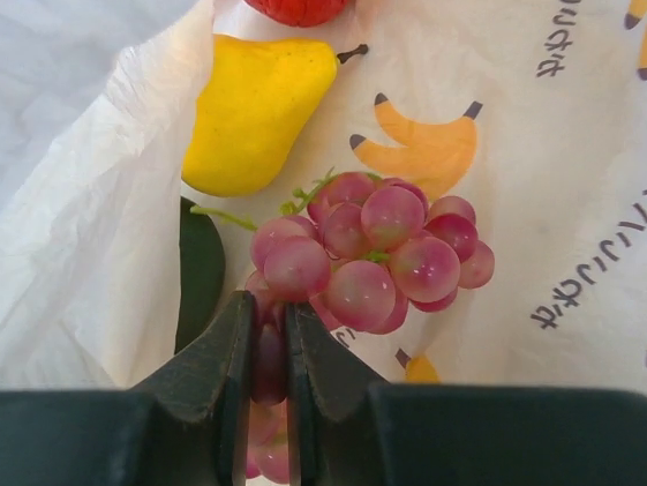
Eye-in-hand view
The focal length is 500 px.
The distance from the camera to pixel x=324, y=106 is 260 millimetres.
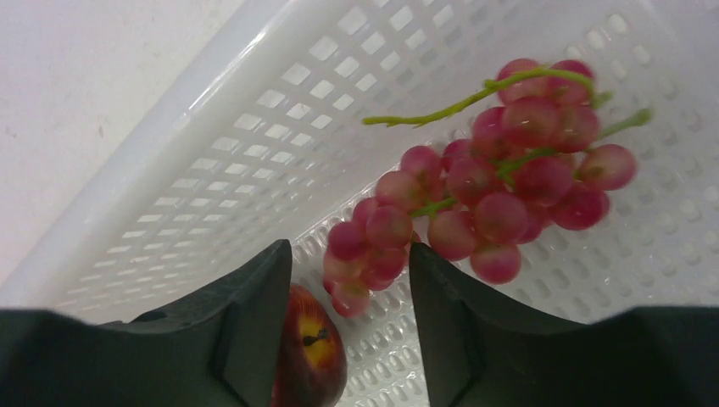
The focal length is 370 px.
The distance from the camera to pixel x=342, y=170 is 175 millimetres.
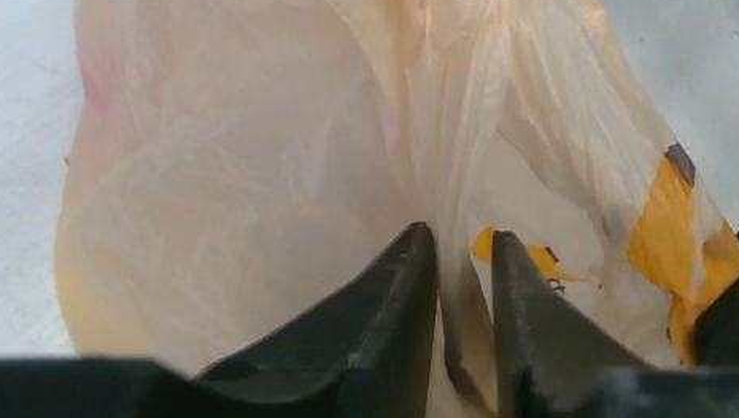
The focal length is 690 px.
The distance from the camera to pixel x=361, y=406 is 69 millimetres.
